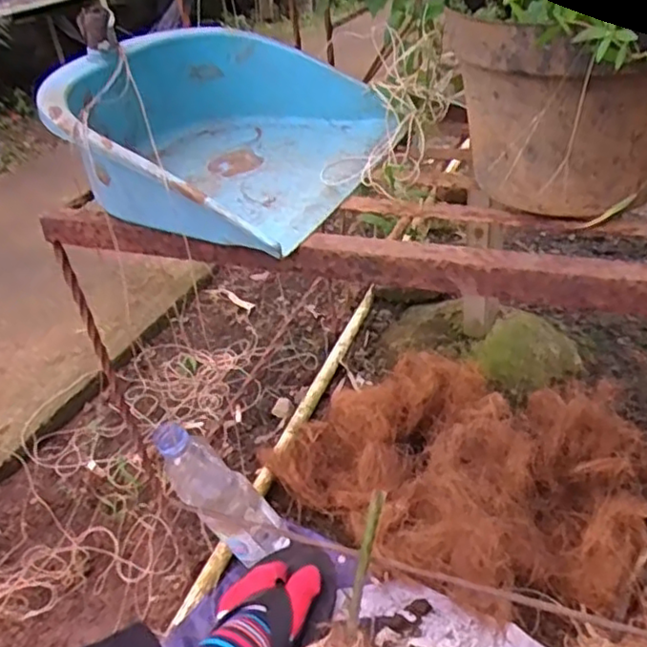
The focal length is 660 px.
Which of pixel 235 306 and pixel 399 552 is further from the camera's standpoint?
pixel 235 306

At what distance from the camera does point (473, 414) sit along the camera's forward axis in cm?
83.8

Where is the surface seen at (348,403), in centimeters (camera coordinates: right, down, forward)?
(3.4, 10.6, 88.2)

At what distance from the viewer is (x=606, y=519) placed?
0.73 meters

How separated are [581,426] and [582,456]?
35mm

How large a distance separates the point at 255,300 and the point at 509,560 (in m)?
0.76

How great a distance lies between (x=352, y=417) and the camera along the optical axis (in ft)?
2.88

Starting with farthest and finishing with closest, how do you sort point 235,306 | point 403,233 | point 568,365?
point 235,306, point 568,365, point 403,233

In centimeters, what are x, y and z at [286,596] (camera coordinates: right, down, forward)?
(-3.8, 28.1, 68.2)

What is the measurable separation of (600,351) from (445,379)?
0.31 metres

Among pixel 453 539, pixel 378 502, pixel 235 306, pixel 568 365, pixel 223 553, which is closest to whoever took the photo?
pixel 378 502

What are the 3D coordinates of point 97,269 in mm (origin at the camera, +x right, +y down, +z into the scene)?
(-454, -109, 1335)

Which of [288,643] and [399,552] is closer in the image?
[288,643]

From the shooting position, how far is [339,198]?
49.8 cm

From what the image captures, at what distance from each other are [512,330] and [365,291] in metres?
0.30

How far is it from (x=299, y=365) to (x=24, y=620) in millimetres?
518

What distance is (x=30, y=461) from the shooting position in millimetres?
976

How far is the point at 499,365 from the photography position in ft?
3.22

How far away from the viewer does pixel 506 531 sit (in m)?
0.70

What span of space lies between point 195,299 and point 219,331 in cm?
9.8

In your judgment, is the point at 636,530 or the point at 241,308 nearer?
the point at 636,530

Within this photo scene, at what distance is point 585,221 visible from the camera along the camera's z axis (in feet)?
1.40

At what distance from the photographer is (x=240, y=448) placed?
3.180ft
